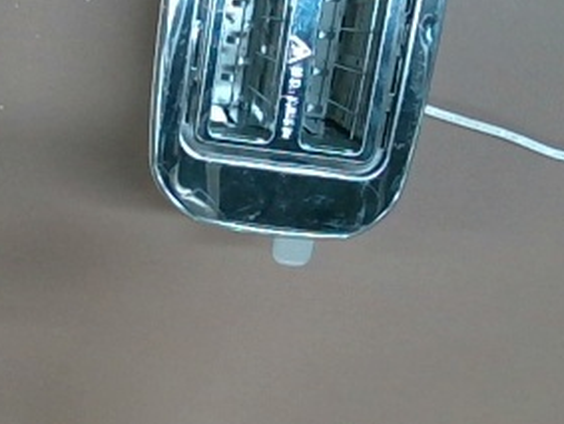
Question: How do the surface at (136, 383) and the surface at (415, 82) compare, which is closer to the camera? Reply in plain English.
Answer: Pretty sure it's the surface at (415, 82).

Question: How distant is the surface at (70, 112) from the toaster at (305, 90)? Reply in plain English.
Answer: 23.9 cm or so.

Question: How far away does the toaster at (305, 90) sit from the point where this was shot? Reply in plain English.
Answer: That's 43.7 cm.

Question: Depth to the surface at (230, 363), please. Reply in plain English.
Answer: It's about 66.7 cm away.

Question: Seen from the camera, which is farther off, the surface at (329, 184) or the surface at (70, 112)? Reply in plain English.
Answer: The surface at (70, 112).

